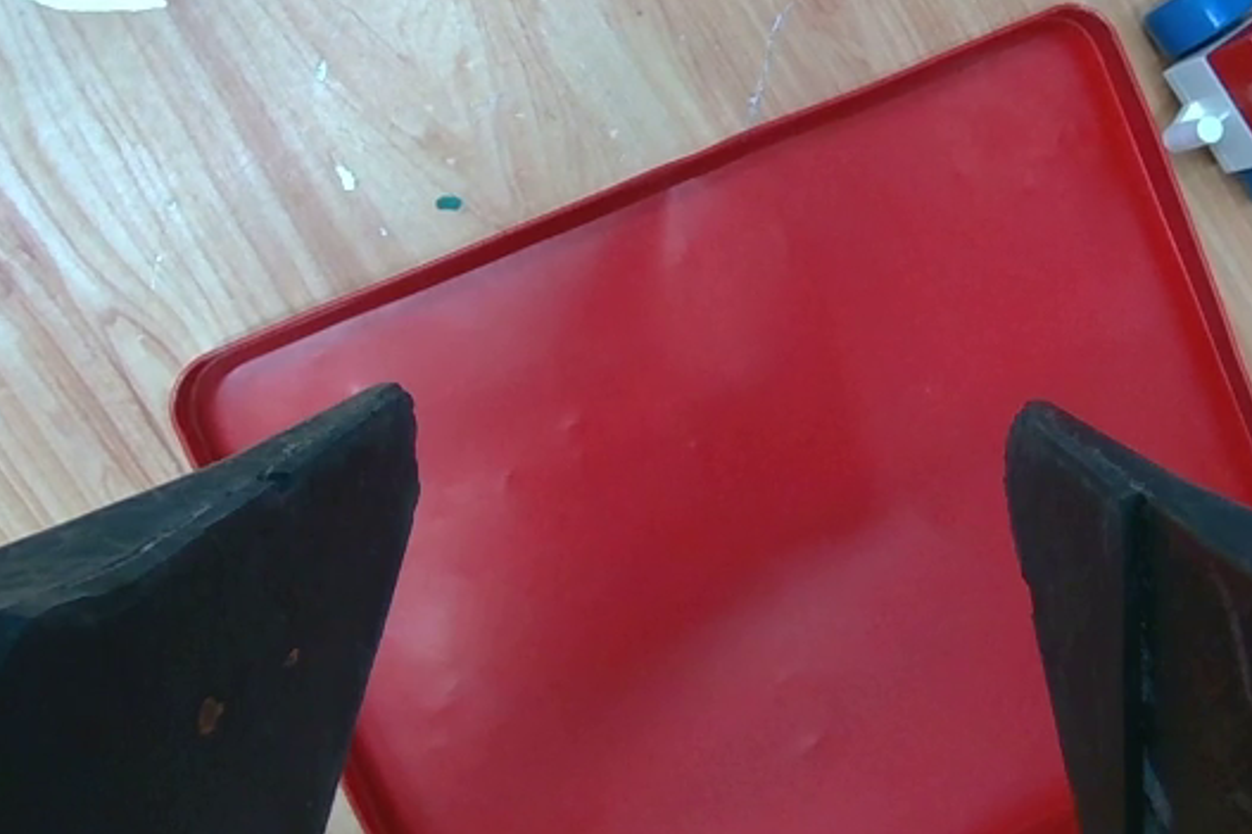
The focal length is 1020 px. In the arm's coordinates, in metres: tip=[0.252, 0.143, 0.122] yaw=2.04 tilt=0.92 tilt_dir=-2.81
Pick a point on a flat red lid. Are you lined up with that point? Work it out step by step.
Flat red lid: at (751, 443)
Spot straight below the gripper: (657, 376)
Gap right in the image ≈ 0.024 m
Gap up in the image ≈ -0.017 m
Image right, in the arm's axes = (cos(yaw), sin(yaw)) = (cos(2.04), sin(2.04)) = (-0.452, 0.892)
Image up, in the arm's axes = (-sin(yaw), cos(yaw)) = (-0.892, -0.452)
Move = gap right × image right + gap up × image up = 0.024 × (-0.452, 0.892) + (-0.017) × (-0.892, -0.452) = (0.004, 0.029) m
Target = tip + move = (0.252, 0.143) + (0.004, 0.029) = (0.256, 0.172) m
Distance to move = √(0.004² + 0.029²) = 0.029 m
Lined up (within 0.02 m)? 0.029 ≥ 0.02, so no
